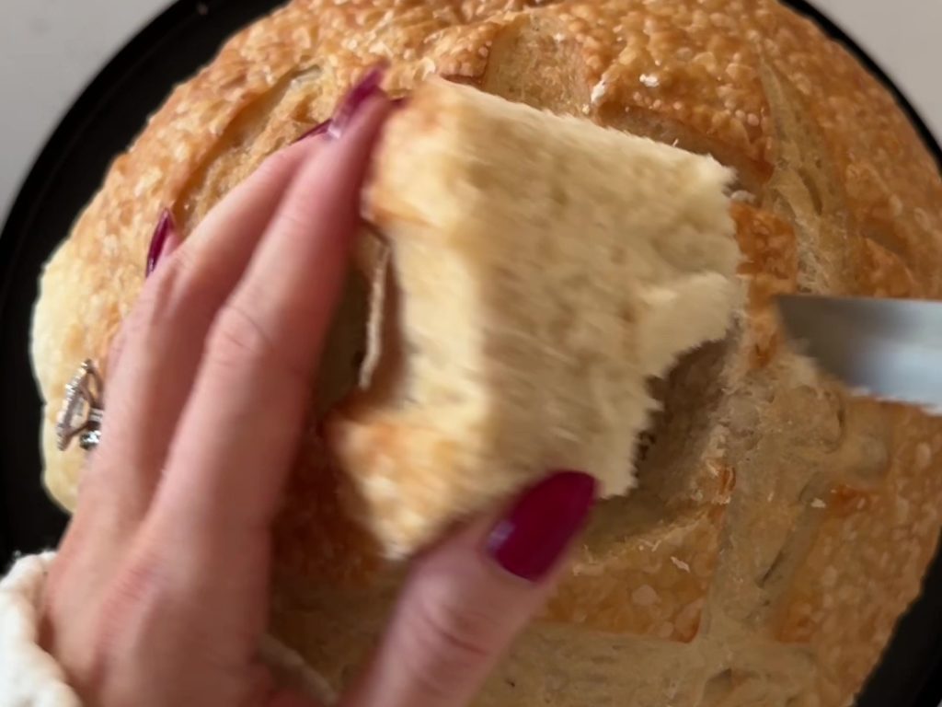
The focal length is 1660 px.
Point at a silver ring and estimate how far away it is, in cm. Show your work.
Pixel: (82, 409)
Opposite edges: (64, 450), (90, 360)
Apparent span = √((90 − 64)² + (450 − 360)²) = 94 px
Actual span ≈ 1.7 cm
Distance = focal length × actual span ÷ apparent span = 1660 × 1.7 ÷ 94 = 30.0 cm
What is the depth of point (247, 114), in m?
0.30
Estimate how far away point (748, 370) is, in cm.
26.8
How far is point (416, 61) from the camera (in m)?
0.29
